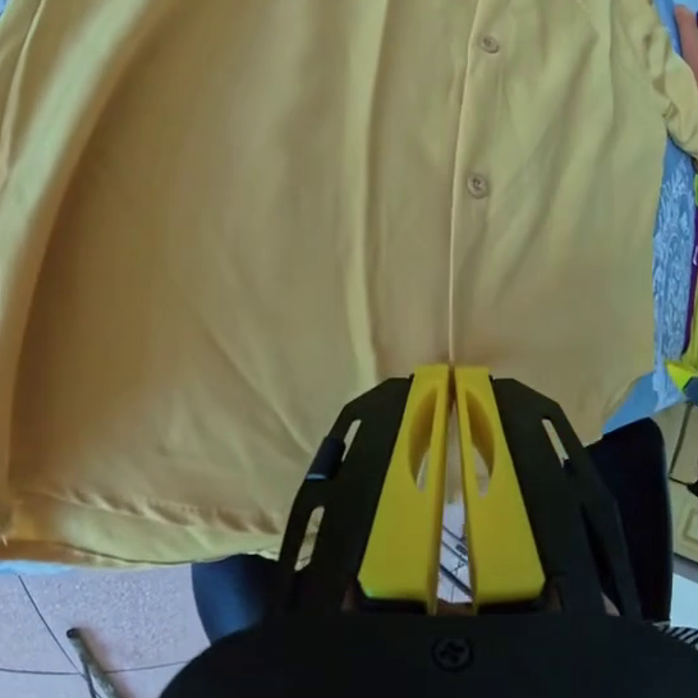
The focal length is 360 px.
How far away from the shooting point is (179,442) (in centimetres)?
15.7

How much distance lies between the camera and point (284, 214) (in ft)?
0.551

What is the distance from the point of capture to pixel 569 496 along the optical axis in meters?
0.064

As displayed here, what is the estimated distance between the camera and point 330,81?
16.6 centimetres

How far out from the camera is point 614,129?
0.960ft

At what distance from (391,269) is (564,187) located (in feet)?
0.651

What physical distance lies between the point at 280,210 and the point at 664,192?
0.603 metres

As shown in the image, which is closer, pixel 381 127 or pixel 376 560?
pixel 376 560

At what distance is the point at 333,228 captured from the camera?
0.182 metres

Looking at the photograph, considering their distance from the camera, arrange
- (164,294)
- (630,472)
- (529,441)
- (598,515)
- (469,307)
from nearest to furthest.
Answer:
(598,515), (529,441), (164,294), (469,307), (630,472)

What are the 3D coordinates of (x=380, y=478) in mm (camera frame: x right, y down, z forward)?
(6, 30, 80)

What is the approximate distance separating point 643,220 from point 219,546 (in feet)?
1.828

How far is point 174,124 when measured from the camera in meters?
0.140

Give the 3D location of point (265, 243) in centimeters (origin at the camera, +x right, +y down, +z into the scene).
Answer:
(-4.0, -4.8, 16.6)

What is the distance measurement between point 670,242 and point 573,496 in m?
0.649

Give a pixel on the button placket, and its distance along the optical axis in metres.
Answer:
(480, 128), 0.214 metres

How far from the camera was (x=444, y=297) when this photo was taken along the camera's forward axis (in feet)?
0.717

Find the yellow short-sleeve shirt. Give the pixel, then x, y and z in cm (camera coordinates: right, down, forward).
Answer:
[256,179], at (-4.6, -7.8, 16.0)

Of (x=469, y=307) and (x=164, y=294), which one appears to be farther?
(x=469, y=307)
